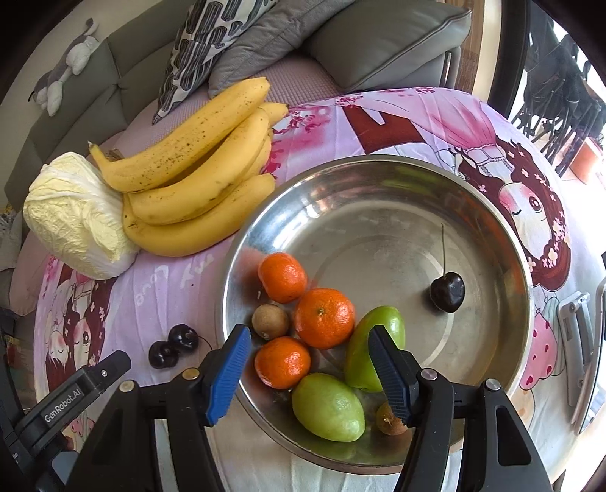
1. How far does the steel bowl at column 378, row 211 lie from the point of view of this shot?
8.1 in or so.
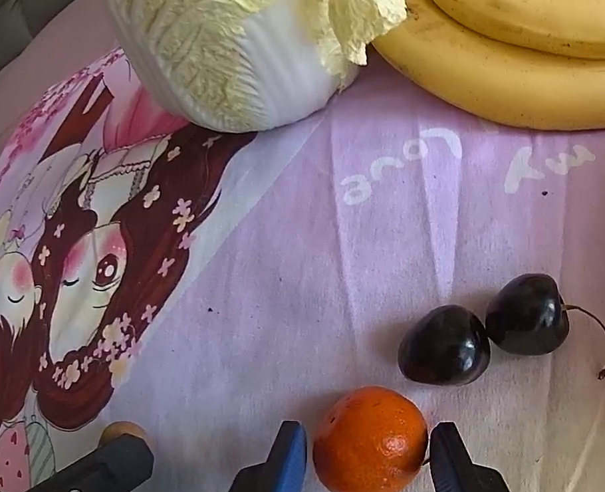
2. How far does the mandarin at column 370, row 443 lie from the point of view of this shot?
4.1 in or so.
